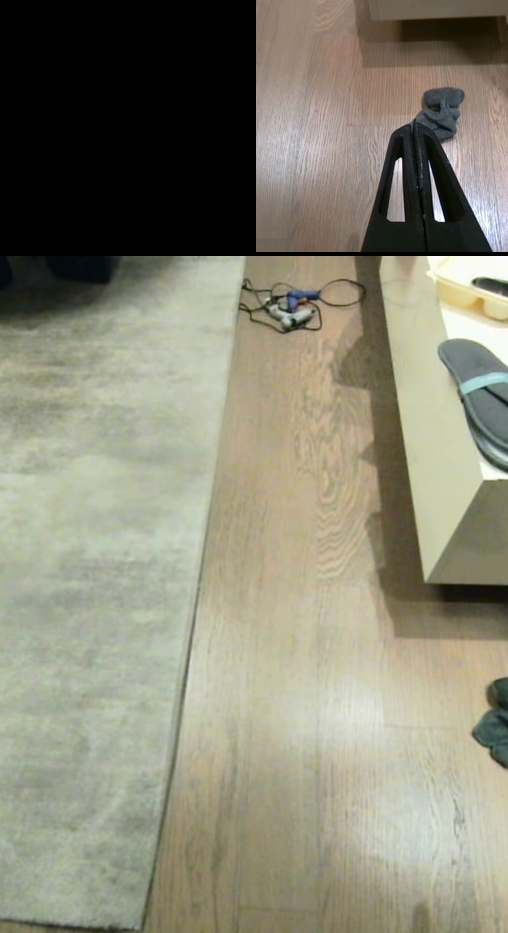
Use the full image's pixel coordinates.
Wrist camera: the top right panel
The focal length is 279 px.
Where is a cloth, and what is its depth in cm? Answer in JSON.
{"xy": [440, 111], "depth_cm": 70.0}
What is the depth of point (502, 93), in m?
0.766
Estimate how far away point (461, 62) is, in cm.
80.5
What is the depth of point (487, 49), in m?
0.817
